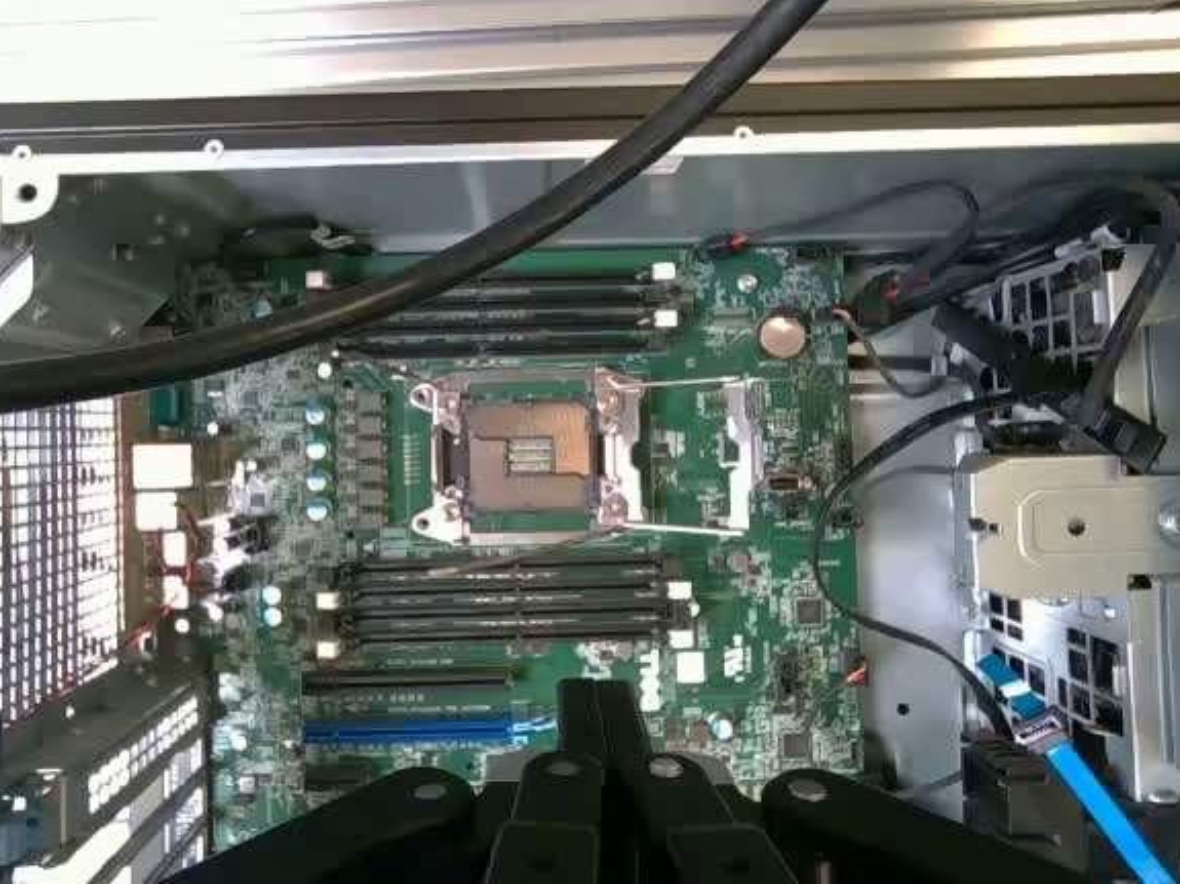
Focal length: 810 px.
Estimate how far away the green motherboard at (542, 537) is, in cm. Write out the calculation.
Physical size ≈ 25.0 cm
Opposite edges: (249, 559), (811, 517)
Apparent size = √((811 − 249)² + (559 − 517)²) = 564 px
Depth = focal length × physical size / apparent size = 810 × 25.0 / 564 = 35.9 cm
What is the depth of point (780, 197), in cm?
27.1
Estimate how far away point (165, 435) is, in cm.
34.6
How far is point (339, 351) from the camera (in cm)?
35.5
